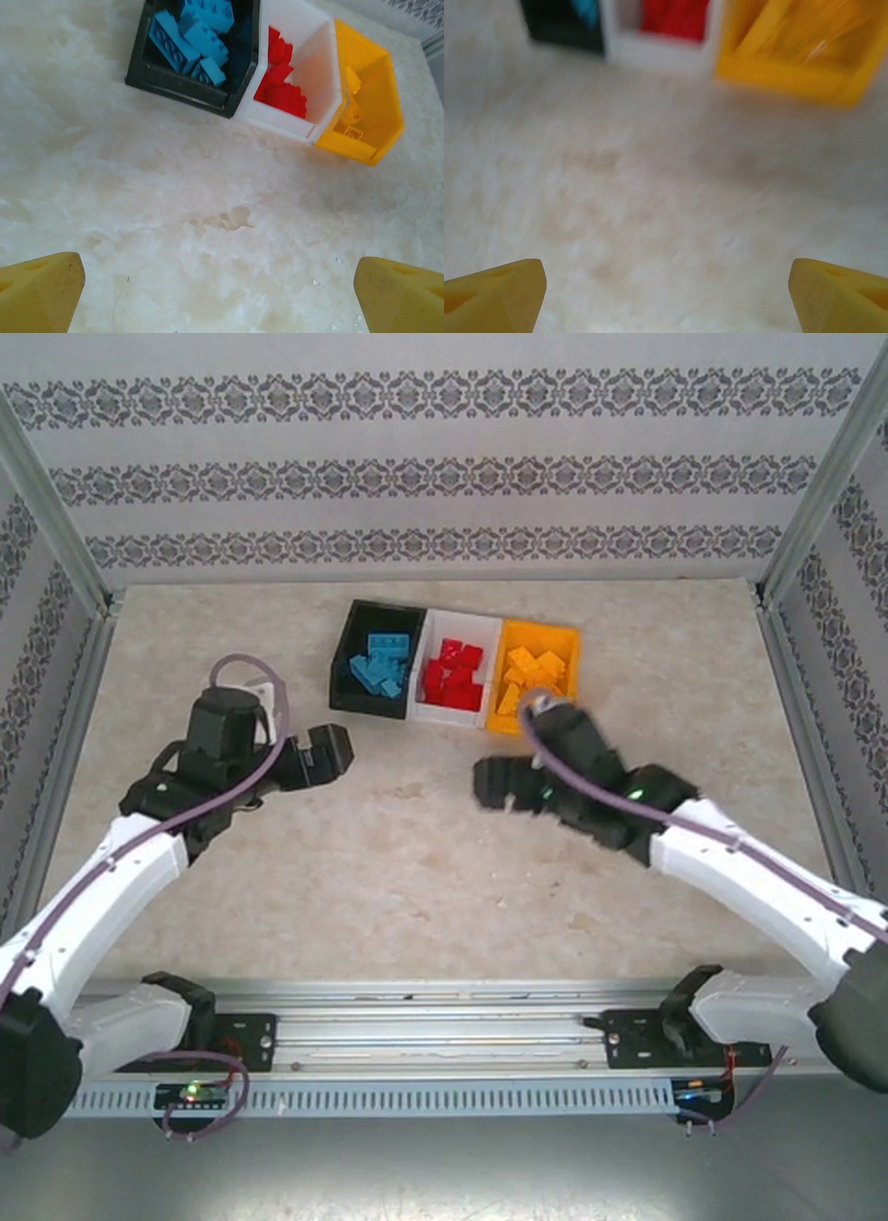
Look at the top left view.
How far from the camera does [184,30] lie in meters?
0.295

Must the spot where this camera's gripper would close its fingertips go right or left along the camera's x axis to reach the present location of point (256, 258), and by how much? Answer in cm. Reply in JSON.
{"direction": "right", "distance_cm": 4.3}

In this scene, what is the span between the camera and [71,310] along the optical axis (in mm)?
88

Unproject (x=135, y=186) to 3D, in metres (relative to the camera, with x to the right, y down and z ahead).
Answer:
(-0.081, 0.018, 0.269)

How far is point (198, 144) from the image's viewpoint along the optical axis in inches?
12.39

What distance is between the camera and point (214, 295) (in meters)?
0.272

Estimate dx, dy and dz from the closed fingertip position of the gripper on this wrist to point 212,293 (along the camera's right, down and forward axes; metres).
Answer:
(-0.006, 0.091, 0.178)

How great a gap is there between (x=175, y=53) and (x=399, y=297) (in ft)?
0.987

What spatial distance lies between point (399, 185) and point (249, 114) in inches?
12.95

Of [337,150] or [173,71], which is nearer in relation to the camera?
[173,71]

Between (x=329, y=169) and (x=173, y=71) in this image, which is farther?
(x=329, y=169)

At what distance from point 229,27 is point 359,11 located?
42.2cm

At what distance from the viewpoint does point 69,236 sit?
23.2cm

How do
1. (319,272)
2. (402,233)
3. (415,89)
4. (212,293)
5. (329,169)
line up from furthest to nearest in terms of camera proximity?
(415,89) > (402,233) > (329,169) > (319,272) > (212,293)

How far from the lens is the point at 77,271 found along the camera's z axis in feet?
0.300

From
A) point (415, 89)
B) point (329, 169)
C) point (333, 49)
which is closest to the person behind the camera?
point (333, 49)

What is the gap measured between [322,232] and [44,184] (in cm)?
32.1

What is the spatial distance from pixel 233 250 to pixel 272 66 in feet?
0.803

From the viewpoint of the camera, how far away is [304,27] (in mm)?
387

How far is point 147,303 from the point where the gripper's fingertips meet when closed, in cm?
18.4

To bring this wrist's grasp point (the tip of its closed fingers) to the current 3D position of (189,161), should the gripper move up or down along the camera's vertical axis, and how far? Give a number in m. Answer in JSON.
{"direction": "up", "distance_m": 0.043}

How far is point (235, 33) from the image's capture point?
1.090 feet

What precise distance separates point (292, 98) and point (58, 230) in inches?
11.65

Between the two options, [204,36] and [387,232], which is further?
[387,232]

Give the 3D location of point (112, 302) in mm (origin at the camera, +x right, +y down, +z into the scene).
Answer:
(-90, 114, 232)

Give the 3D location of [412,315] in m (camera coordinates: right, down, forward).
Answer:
(0.049, 0.037, 0.068)

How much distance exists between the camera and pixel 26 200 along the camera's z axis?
8.91 inches
